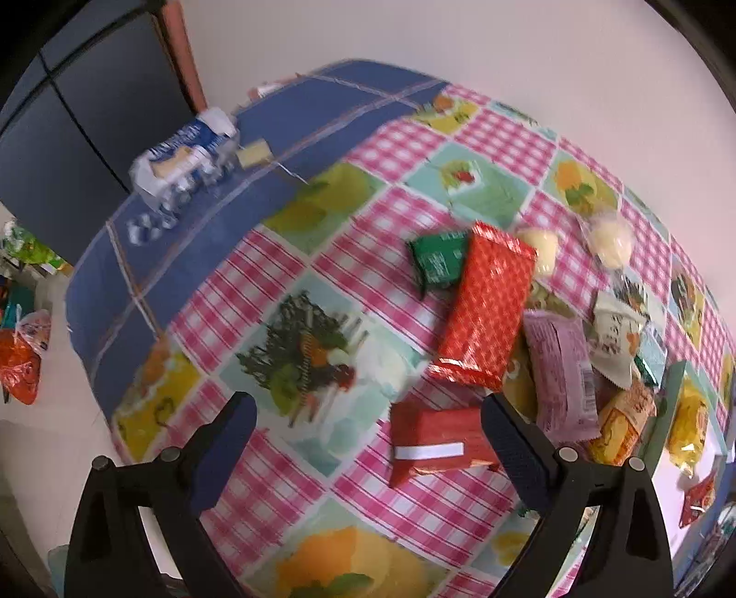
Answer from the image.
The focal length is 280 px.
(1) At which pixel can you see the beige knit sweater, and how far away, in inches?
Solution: No beige knit sweater in view
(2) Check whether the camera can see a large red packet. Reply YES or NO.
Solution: YES
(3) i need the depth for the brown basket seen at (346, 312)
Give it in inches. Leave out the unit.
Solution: Brown basket not found
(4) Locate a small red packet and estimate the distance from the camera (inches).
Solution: (437, 442), 6.2 inches
